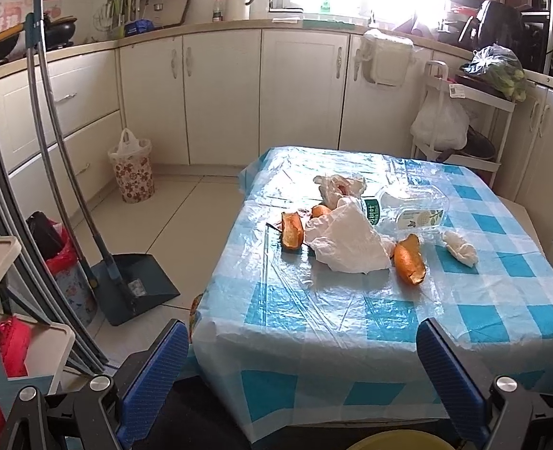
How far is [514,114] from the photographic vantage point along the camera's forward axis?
2.867ft

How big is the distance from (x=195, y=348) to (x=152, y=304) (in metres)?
0.632

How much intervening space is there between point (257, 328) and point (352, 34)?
1.211 metres

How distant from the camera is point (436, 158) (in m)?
0.961

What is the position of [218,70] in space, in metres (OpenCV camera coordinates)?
(-0.268, -0.693, 1.177)

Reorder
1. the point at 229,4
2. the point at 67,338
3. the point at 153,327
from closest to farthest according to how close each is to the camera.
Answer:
1. the point at 67,338
2. the point at 153,327
3. the point at 229,4

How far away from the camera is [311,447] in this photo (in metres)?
0.486

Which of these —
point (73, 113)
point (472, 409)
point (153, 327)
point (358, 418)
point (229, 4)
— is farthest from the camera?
point (229, 4)

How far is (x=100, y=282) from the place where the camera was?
2.437 feet

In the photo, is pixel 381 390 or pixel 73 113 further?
pixel 73 113

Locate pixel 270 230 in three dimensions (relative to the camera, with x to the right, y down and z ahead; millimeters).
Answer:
(-8, 7, 380)

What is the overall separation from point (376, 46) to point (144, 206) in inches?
46.95

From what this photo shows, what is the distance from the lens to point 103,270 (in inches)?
30.06

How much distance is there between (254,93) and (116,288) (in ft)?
3.196

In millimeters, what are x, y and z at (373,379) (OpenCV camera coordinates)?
(90, 147, 241)

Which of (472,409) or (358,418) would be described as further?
(358,418)

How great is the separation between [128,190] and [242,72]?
74.3 cm

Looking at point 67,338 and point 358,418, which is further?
point 67,338

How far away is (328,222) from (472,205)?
32.9 cm

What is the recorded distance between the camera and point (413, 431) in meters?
0.291

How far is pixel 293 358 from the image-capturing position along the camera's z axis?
9.38 inches

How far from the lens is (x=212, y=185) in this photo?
1.426 meters

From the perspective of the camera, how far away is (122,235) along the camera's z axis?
3.583 ft
